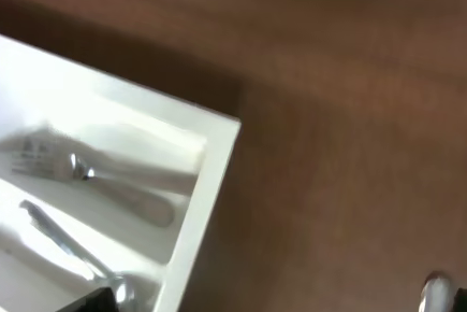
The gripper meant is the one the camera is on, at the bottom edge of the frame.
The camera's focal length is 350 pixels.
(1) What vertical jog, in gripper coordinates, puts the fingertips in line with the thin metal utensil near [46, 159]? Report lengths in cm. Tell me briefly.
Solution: Move 5.0 centimetres down.
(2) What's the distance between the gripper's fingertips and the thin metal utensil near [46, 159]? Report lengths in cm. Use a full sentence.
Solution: Measured at the fingertips, my distance to the thin metal utensil near [46, 159] is 33.1 centimetres.
